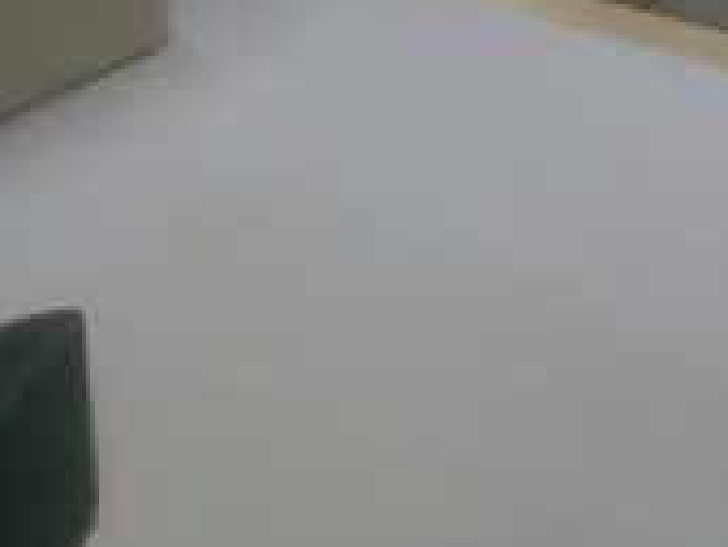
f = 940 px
1. Please compute the straight-line distance between the surface at (708, 45) and the surface at (183, 368).
(A) 170.7 cm (B) 108.7 cm (C) 69.2 cm (D) 44.0 cm
D
2. Please compute the straight-line distance between the surface at (359, 264) and the surface at (471, 239).
(A) 5.0 cm (B) 7.9 cm
A
3. Please compute the straight-line distance between the surface at (523, 372) and the surface at (394, 437).
(A) 10.2 cm (B) 5.5 cm (C) 35.1 cm (D) 18.9 cm
B
4. What's the camera depth reading for the surface at (523, 372)?
(A) 33.0 cm (B) 18.9 cm (C) 57.7 cm (D) 100.9 cm
A
5. Need depth of the surface at (471, 239) from the camera.
(A) 80.8 cm (B) 19.0 cm (C) 39.2 cm
C
6. What depth does the camera see the surface at (316, 437) at?
(A) 14.5 cm (B) 136.3 cm (C) 30.6 cm (D) 64.6 cm
C
7. how far away is the surface at (183, 368) from the camera in this shot
(A) 55.6 cm (B) 33.1 cm
B
